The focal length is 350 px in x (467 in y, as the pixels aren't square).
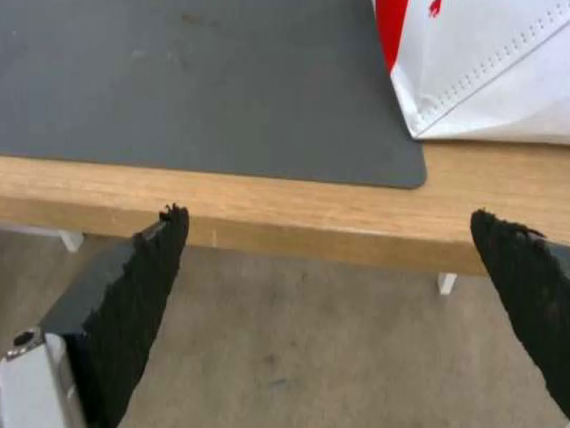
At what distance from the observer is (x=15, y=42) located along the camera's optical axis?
1.225 ft

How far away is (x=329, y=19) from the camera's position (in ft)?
1.195

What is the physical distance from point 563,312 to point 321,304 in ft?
3.613

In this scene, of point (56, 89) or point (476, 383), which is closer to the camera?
point (56, 89)

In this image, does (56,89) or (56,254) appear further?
(56,254)

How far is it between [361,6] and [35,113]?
324mm

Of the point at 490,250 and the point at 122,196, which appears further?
the point at 122,196

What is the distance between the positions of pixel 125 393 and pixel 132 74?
0.294m

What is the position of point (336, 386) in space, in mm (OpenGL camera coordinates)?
(157, -389, -1026)

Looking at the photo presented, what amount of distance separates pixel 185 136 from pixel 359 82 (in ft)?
0.501

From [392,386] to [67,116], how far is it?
98.8 centimetres

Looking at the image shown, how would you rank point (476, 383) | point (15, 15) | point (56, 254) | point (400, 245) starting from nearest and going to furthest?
point (400, 245) < point (15, 15) < point (476, 383) < point (56, 254)

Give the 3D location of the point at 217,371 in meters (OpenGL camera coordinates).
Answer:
(-0.203, -0.360, -1.058)

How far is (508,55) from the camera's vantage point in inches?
8.39

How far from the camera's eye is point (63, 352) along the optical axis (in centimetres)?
7.4

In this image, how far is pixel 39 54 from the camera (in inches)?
14.17

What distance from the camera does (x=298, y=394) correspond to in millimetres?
1019

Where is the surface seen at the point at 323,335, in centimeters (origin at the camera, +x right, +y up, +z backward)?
(12.5, -29.6, -111.0)

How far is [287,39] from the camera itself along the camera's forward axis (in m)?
0.347

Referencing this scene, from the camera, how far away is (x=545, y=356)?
0.297 ft

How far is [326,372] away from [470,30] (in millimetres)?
949

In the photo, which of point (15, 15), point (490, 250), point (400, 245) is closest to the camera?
point (490, 250)

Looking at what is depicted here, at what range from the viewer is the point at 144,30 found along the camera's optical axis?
371mm
